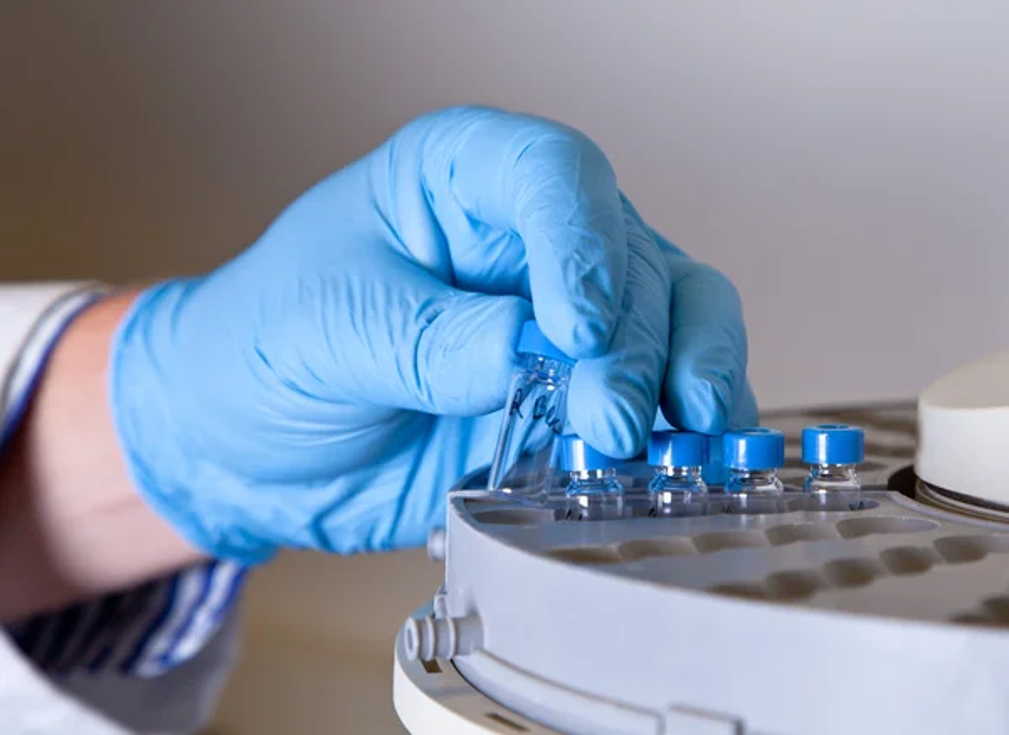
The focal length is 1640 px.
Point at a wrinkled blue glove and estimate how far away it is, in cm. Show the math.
Location: (412, 340)
Endpoints: (120, 436), (675, 249)
Size in pixels = √((675 − 120)² + (436 − 249)²) = 586 px
Actual size ≈ 12.3 cm
Depth = focal length × actual size ÷ size in pixels = 1640 × 12.3 ÷ 586 = 34.4 cm
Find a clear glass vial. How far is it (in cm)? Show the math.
Location: (532, 419)
Endpoints: (518, 498), (538, 327)
Size in pixels = √((538 − 518)² + (498 − 327)²) = 172 px
Actual size ≈ 3.2 cm
Depth = focal length × actual size ÷ size in pixels = 1640 × 3.2 ÷ 172 = 30.5 cm
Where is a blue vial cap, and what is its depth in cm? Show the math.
Location: (754, 449)
Endpoints: (722, 449), (784, 448)
Size in pixels = √((784 − 722)² + (449 − 448)²) = 62 px
Actual size ≈ 1.0 cm
Depth = focal length × actual size ÷ size in pixels = 1640 × 1.0 ÷ 62 = 26.5 cm
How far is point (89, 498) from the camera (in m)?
0.41
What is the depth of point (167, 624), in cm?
43.9
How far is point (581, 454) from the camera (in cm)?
28.4
